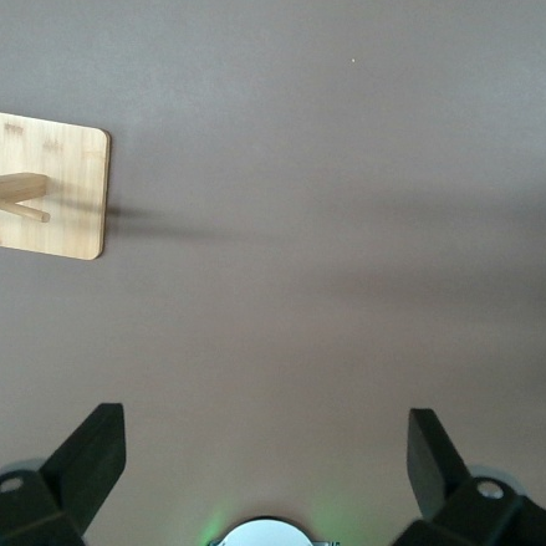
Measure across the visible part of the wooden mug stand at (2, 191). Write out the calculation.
Actual size ~ 15.7 cm
Edge pixels: (2, 113), (2, 245)
Apparent size = 245 - 113 = 132 px
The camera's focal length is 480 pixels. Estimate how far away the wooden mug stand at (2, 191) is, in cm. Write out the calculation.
Depth = focal length * actual size / apparent size = 480 * 15.7 / 132 = 57.1 cm
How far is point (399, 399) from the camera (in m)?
0.65
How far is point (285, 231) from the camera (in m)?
0.60
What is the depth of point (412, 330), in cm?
63.0
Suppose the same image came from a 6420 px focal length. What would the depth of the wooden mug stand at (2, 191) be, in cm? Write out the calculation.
Depth = focal length * actual size / apparent size = 6420 * 15.7 / 132 = 763.6 cm
